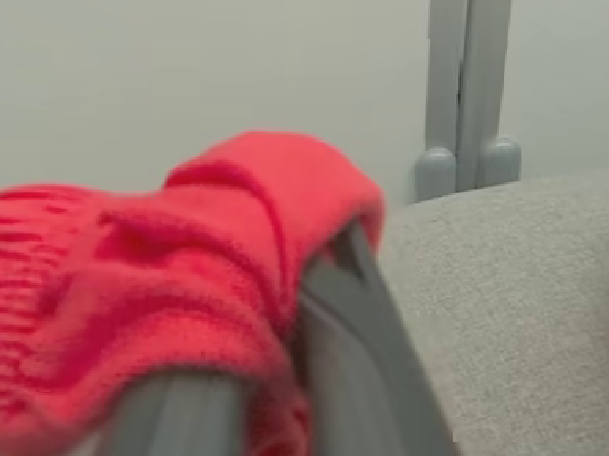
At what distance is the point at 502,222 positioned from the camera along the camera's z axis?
0.44 m

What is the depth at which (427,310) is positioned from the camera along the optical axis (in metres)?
0.40

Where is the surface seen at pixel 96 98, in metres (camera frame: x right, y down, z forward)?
(-0.182, -0.112, 0.658)

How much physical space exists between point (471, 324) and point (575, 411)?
6.5 cm

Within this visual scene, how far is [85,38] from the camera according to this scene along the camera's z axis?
0.63m

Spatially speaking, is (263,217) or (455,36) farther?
(455,36)

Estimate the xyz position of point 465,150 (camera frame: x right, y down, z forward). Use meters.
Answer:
(0.155, -0.076, 0.758)

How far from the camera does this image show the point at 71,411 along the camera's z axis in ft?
0.26

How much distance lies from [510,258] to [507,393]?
0.289 feet

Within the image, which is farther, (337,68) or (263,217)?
(337,68)

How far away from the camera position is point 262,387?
0.08 m

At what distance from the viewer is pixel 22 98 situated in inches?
25.40

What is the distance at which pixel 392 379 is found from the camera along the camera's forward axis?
0.08 metres

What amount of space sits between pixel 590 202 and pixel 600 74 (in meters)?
0.34

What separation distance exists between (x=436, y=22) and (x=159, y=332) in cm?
65.0

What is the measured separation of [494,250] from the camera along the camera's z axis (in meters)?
0.42

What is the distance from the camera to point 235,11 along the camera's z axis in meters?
0.64

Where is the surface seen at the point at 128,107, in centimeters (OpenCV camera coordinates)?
(-15.6, -10.5, 66.8)

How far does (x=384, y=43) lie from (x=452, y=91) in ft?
0.29

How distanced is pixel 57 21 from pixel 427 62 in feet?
1.09
